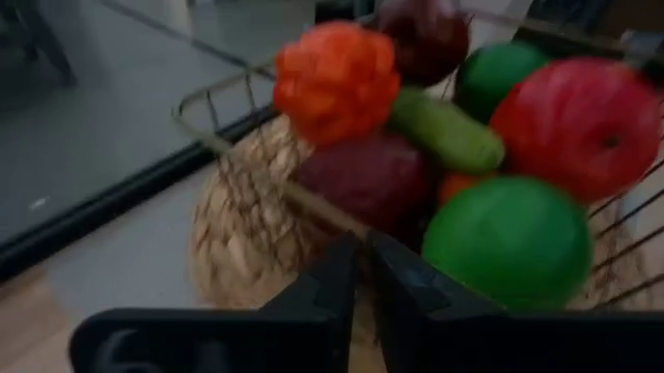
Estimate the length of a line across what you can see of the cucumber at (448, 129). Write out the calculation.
True size ~ 3.1 cm
Endpoints: (433, 153), (461, 110)
Size in the image = sqrt((461 - 433)**2 + (153 - 110)**2) = 51 px
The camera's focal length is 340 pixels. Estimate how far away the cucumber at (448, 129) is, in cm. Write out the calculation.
Depth = focal length * true size / size in the image = 340 * 3.1 / 51 = 20.7 cm
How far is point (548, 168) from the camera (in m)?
0.162
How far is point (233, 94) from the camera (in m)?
2.168
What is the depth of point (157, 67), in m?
2.450
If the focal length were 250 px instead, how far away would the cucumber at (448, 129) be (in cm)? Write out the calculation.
Depth = focal length * true size / size in the image = 250 * 3.1 / 51 = 15.2 cm
